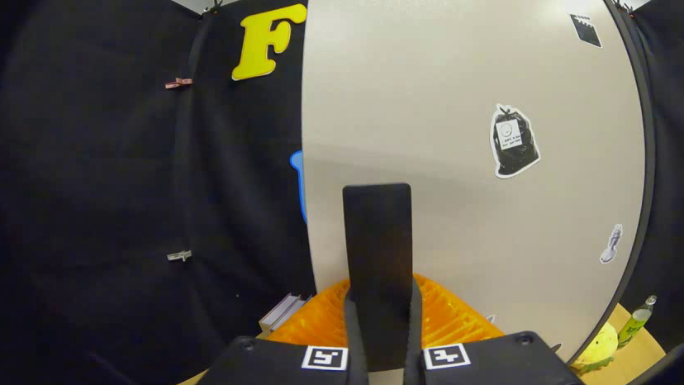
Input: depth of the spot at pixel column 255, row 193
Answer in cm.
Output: Around 81.7 cm.
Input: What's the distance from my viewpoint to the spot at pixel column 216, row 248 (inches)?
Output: Around 33.7 in.
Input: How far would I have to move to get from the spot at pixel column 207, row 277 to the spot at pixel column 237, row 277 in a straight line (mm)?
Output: Around 120 mm.
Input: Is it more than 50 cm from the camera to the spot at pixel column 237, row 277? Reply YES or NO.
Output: YES.
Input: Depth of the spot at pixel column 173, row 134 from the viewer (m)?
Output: Around 0.815 m.
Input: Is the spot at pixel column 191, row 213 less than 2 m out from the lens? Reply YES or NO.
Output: YES.
